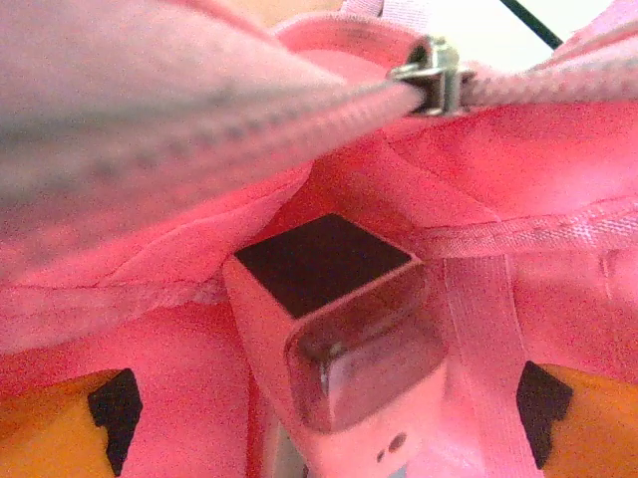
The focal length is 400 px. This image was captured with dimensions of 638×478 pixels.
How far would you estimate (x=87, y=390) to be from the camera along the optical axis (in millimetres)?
77

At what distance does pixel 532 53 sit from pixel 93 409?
19.2 cm

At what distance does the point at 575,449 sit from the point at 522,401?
0.059 feet

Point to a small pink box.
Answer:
(334, 319)

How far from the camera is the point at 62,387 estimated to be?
0.08 metres

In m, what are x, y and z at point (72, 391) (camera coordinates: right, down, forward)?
(-0.049, 0.030, 0.078)

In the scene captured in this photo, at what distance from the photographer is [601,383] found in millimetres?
77

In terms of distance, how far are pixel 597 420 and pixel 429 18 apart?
0.20m

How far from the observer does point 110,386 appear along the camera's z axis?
82mm

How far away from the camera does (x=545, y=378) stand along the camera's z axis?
0.267 ft

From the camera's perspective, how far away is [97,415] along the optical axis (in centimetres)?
7.8

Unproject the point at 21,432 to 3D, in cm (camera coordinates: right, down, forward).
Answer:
(-4.8, 3.1, 6.3)

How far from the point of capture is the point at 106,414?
0.265ft

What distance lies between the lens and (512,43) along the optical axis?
0.17 m
